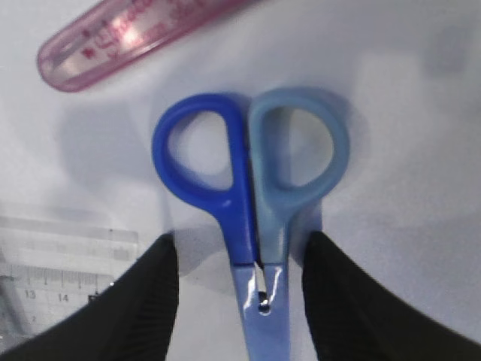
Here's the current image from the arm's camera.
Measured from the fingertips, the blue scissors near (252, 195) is 0.8 in away.
